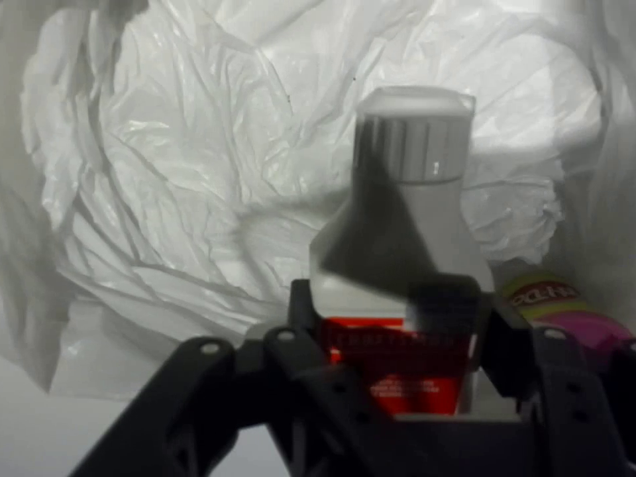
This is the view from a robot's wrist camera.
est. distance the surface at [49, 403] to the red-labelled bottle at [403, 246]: 12.4 in.
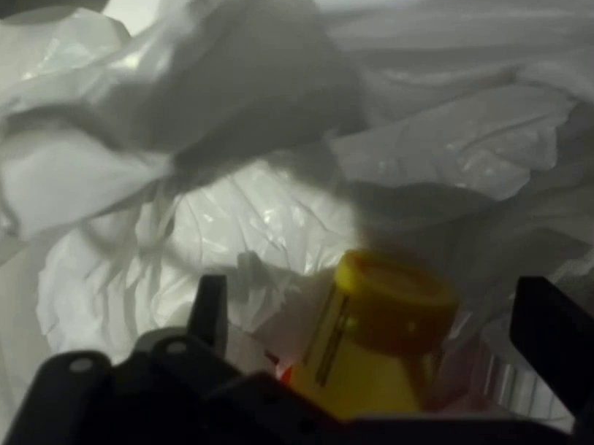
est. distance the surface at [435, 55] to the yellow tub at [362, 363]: 3.5 in.
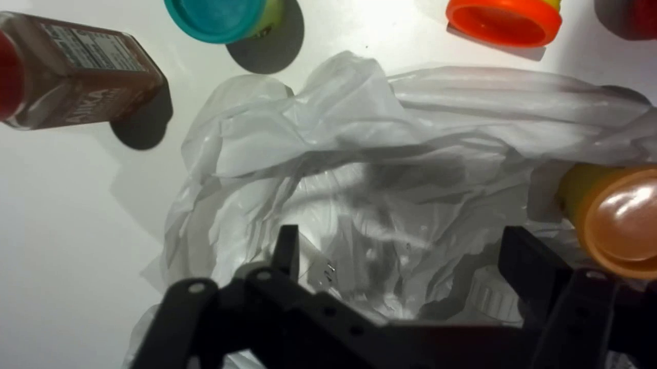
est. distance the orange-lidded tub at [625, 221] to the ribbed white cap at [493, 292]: 3.1 in.
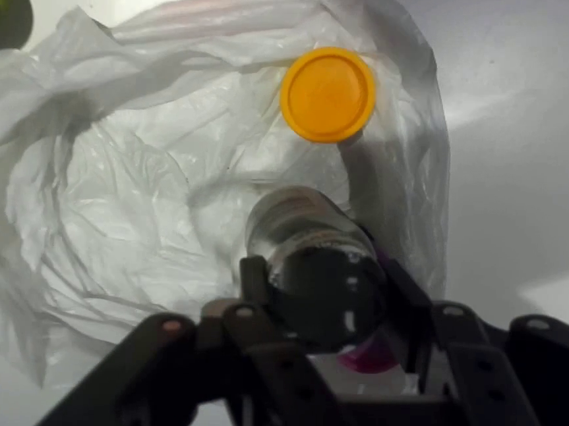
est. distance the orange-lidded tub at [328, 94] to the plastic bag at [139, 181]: 5.7 in.
